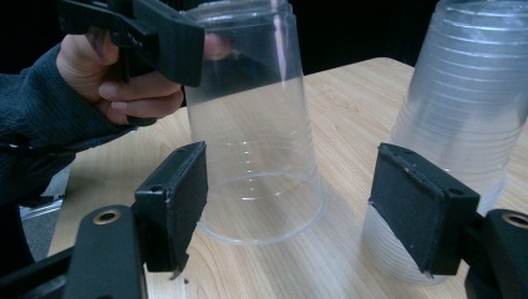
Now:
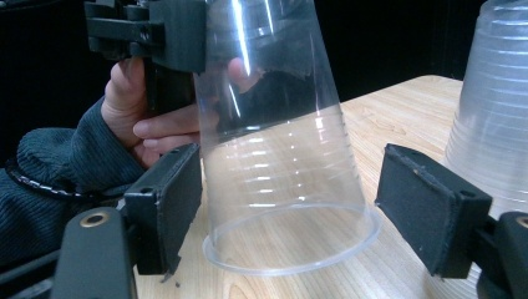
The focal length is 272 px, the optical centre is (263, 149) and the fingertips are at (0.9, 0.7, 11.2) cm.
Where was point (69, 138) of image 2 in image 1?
[7, 87]
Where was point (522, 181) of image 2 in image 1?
[447, 161]
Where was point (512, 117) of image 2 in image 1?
[448, 107]
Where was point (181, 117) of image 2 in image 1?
[150, 84]
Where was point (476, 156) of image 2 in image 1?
[414, 137]
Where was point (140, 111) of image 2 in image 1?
[102, 72]
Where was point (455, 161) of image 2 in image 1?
[397, 140]
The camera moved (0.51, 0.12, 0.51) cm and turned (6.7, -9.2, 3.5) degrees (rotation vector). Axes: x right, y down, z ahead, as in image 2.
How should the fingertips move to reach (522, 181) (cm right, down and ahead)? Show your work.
Match in image 1: (447, 161)
Lens distortion: small
With the camera's turn undone = (447, 161) rotated by (-6.7, 9.2, -3.5) degrees = (523, 183)
Parallax in y = 183 - 181 = 2 px, too small to triangulate
Depth by eye ~ 11.9 cm
Right of the camera = (x - centre x) * depth / focal length = (522 - 263) * 11.9 / 272 = 11.3 cm
Down from the camera = (y - centre y) * depth / focal length = (181 - 149) * 11.9 / 272 = 1.4 cm
Offset = (right, down, depth) - fingertips = (11.3, 1.4, 11.9) - (0.9, 0.7, 11.2) = (10.4, 0.7, 0.7) cm
Between the fingers? no
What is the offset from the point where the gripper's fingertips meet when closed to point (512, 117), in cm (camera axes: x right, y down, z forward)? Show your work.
Match in image 1: (448, 107)
Lens distortion: small
With the camera's turn undone = (448, 107) rotated by (-6.7, 9.2, -3.5) degrees = (514, 122)
Parallax in y = 122 - 117 = 5 px, too small to triangulate
Depth by eye ~ 11.1 cm
Right of the camera = (x - centre x) * depth / focal length = (512 - 263) * 11.1 / 272 = 10.2 cm
Down from the camera = (y - centre y) * depth / focal length = (117 - 149) * 11.1 / 272 = -1.3 cm
Offset = (right, down, depth) - fingertips = (10.2, -1.3, 11.1) - (0.9, 0.7, 11.2) = (9.3, -2.0, -0.1) cm
Between the fingers? no
